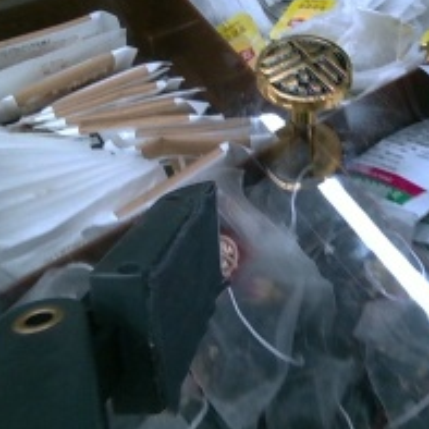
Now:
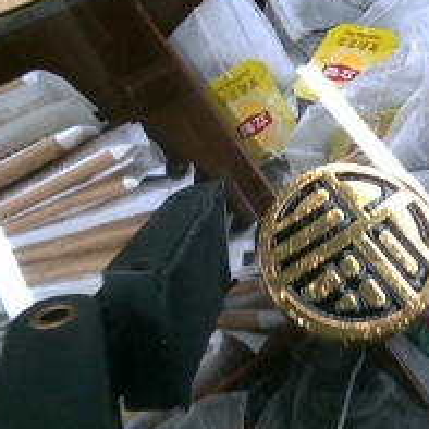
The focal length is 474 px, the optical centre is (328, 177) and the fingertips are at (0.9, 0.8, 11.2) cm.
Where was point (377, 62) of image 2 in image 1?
[323, 12]
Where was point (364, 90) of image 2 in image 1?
[315, 26]
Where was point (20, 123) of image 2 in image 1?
[85, 44]
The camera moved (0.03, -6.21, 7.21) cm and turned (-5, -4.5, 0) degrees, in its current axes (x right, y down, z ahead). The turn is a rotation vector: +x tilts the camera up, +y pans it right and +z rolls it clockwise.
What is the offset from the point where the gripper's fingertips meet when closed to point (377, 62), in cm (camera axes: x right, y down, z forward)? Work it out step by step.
In image 1: (323, 12)
Lens distortion: small
Without the rotation = (323, 12) rotated by (5, 4.5, 0) degrees = (361, -36)
Shift in y = -36 - 62 = -98 px
Pixels from centre = -36 - 177 = -213 px
Depth = (focal length * move down - pixels from centre * move ahead) / shift = (474 * (-6.21) - (-213) * 7.21) / (-98) = (-2943.54 - (-1535.73)) / (-98) = -1407.81 / (-98) = 14.4 cm
Right of the camera = (x - centre x) * depth / focal length = (377 - 328) * 14.4 / 474 = 1.5 cm
Down from the camera = (y - centre y) * depth / focal length = (62 - 177) * 14.4 / 474 = -3.5 cm
Offset = (right, down, depth) - fingertips = (1.5, -3.5, 14.4) - (0.9, 0.8, 11.2) = (0.6, -4.3, 3.2) cm
Between the fingers? no
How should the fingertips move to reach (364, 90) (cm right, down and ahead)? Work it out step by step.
In image 1: (315, 26)
Lens distortion: small
Without the rotation = (315, 26) rotated by (5, 4.5, 0) degrees = (352, -21)
Shift in y = -21 - 90 = -111 px
Pixels from centre = -21 - 177 = -198 px
Depth = (focal length * move down - pixels from centre * move ahead) / shift = (474 * (-6.21) - (-198) * 7.21) / (-111) = (-2943.54 - (-1427.58)) / (-111) = -1515.96 / (-111) = 13.7 cm
Right of the camera = (x - centre x) * depth / focal length = (364 - 328) * 13.7 / 474 = 1.0 cm
Down from the camera = (y - centre y) * depth / focal length = (90 - 177) * 13.7 / 474 = -2.5 cm
Offset = (right, down, depth) - fingertips = (1.0, -2.5, 13.7) - (0.9, 0.8, 11.2) = (0.1, -3.3, 2.5) cm
Between the fingers? no
